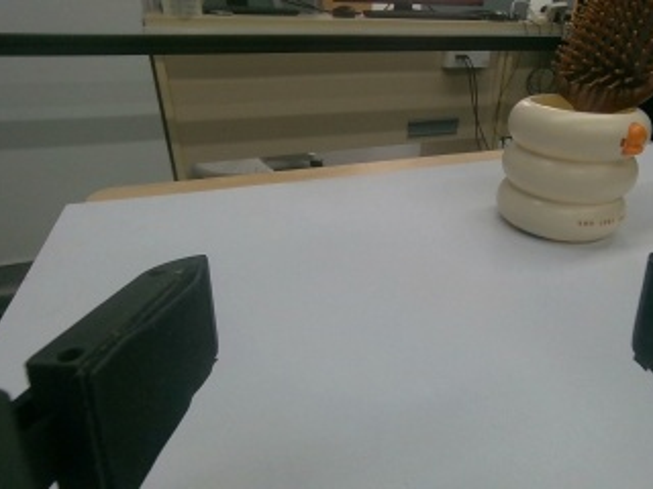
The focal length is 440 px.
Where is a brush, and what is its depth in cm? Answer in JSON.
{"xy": [617, 53], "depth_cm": 31.1}
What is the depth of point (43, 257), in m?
0.30
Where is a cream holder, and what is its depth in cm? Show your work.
Pixel: (568, 164)
Edges: (502, 158), (634, 181)
Span in pixels = sqrt((634 - 502)**2 + (181 - 158)**2) = 134 px
True span ~ 9.6 cm
Depth = focal length * true span / span in pixels = 440 * 9.6 / 134 = 31.5 cm
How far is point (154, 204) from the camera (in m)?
0.38
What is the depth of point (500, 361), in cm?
22.3
